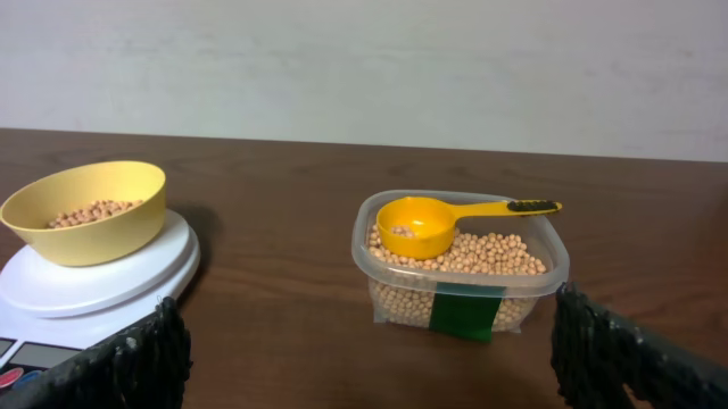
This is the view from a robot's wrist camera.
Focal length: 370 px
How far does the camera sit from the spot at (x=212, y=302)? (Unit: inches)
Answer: Around 13 in
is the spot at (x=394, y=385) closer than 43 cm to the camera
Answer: Yes
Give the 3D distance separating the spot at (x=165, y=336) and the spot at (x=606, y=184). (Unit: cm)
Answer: Around 57 cm
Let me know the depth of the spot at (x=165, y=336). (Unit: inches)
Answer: Around 3 in
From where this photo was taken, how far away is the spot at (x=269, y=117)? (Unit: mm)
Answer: Around 605 mm
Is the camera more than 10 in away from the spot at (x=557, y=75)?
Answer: Yes
